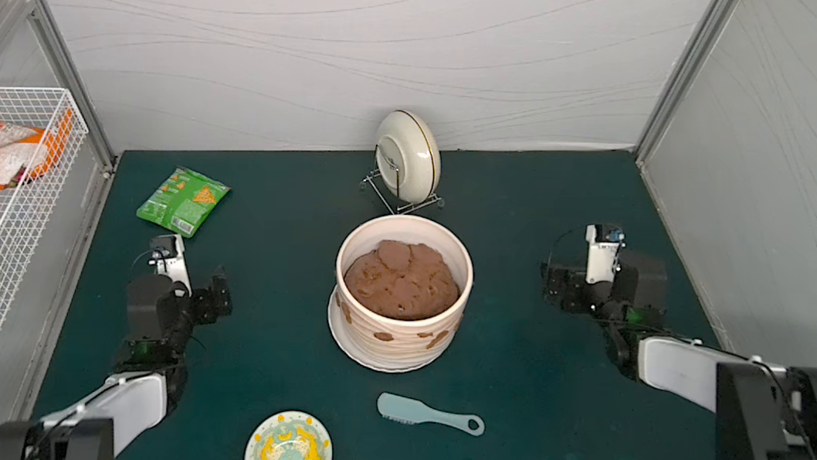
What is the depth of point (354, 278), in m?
0.903
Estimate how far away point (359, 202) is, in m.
1.163
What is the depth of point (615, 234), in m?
0.816
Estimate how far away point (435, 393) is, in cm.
90.6
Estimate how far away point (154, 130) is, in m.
1.213
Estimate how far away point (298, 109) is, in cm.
119.3
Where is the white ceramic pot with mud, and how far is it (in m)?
(401, 293), 0.890 m
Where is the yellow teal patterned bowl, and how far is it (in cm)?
(287, 452), 83.1 cm
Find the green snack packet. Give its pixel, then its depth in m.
(184, 202), 1.115 m
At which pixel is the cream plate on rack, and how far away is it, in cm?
(408, 161), 101.2 cm
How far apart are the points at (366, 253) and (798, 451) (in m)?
0.600
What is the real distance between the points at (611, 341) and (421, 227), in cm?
32.2
